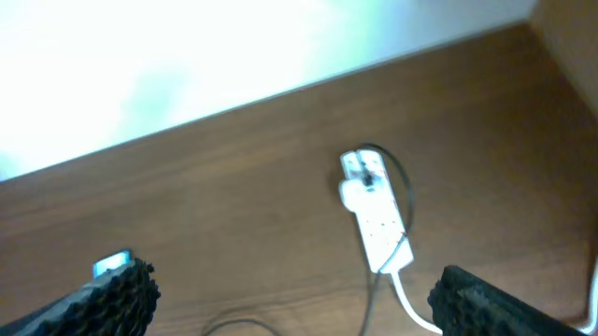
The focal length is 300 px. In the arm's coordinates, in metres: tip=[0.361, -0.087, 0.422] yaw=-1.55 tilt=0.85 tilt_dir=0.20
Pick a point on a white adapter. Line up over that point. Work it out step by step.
White adapter: pixel (366, 189)
Where the gripper would land: (350, 291)
Offset right in the image ≈ 0.037 m
Offset up in the image ≈ 0.150 m
Image right, in the arm's axes = (cos(yaw), sin(yaw)) = (cos(-1.55), sin(-1.55)) = (0.021, -1.000)
Image up, in the arm's axes = (-sin(yaw), cos(yaw)) = (1.000, 0.021)
Move = offset right · image right + offset up · image up = 0.037 · (0.021, -1.000) + 0.150 · (1.000, 0.021) = (0.151, -0.034) m
Goal = tip + move = (0.361, -0.087) + (0.151, -0.034) = (0.512, -0.121) m
Length of the move = √(0.151² + (-0.034)²) = 0.155 m
Lined up to begin with (within 0.02 m)? 0.155 ≥ 0.02, so no
